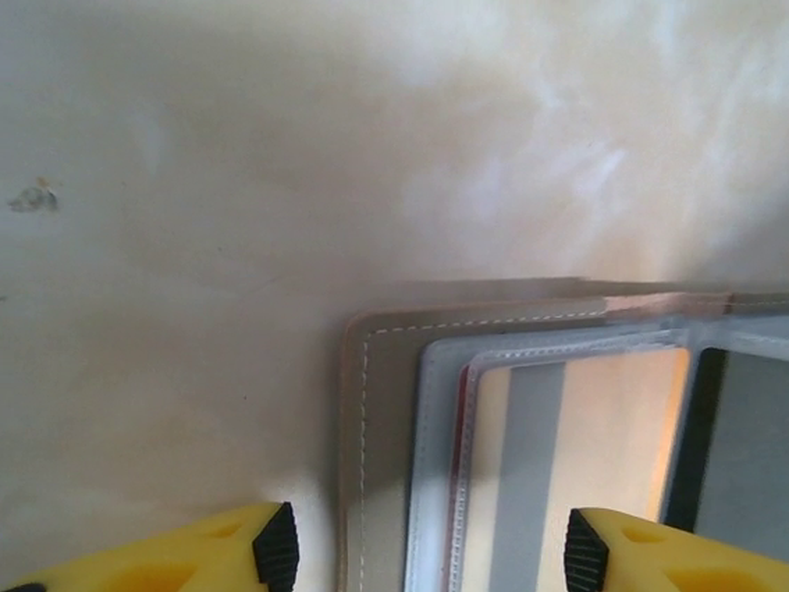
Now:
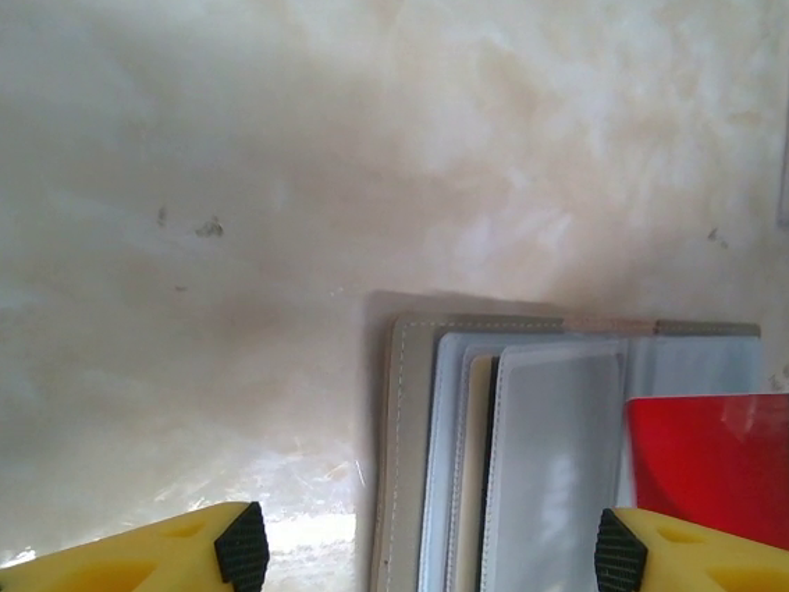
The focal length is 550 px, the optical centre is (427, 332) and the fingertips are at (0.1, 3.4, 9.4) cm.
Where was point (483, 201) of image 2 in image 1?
[494, 132]
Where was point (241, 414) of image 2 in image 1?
[120, 471]
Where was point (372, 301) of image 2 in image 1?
[320, 296]
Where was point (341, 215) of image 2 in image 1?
[263, 164]
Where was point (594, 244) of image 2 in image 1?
[654, 192]
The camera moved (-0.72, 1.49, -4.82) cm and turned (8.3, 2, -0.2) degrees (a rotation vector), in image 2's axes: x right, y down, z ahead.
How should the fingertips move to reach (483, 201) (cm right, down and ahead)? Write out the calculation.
Match in image 1: (494, 132)
Lens distortion: small
Corrected for the turn = (494, 132) rotated by (-8.3, -2, 0.2) degrees = (473, 219)
Disparity in y = 219 - 201 = 18 px
Pixels from centre = 219 - 332 = -113 px
Depth = (focal length × move down - pixels from centre × move ahead) / disparity = (550 × 1.49 - (-113) × (-4.82)) / 18 = (819.5 - 544.66) / 18 = 274.84 / 18 = 15.3 cm
Right of the camera = (x - centre x) × depth / focal length = (483 - 427) × 15.3 / 550 = 1.6 cm
Down from the camera = (y - centre y) × depth / focal length = (201 - 332) × 15.3 / 550 = -3.6 cm
Offset = (right, down, depth) - fingertips = (1.6, -3.6, 15.3) - (0.1, 3.4, 9.4) = (1.5, -7.0, 5.9) cm
Would closing now pinch that exact spot? no
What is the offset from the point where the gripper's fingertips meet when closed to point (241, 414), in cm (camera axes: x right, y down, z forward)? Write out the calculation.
Match in image 1: (120, 471)
Lens distortion: small
Corrected for the turn = (120, 471) rotated by (-8.3, -2, 0.2) degrees = (77, 562)
Disparity in x = 77 - 241 = -164 px
Pixels from centre = 77 - 427 = -350 px
Depth = (focal length × move right - pixels from centre × move ahead) / disparity = (550 × (-0.72) - (-350) × (-4.82)) / (-164) = (-396 - 1687) / (-164) = -2083 / (-164) = 12.7 cm
Right of the camera = (x - centre x) × depth / focal length = (241 - 427) × 12.7 / 550 = -4.3 cm
Down from the camera = (y - centre y) × depth / focal length = (414 - 332) × 12.7 / 550 = 1.9 cm
Offset = (right, down, depth) - fingertips = (-4.3, 1.9, 12.7) - (0.1, 3.4, 9.4) = (-4.4, -1.5, 3.3) cm
Would closing now pinch that exact spot? no
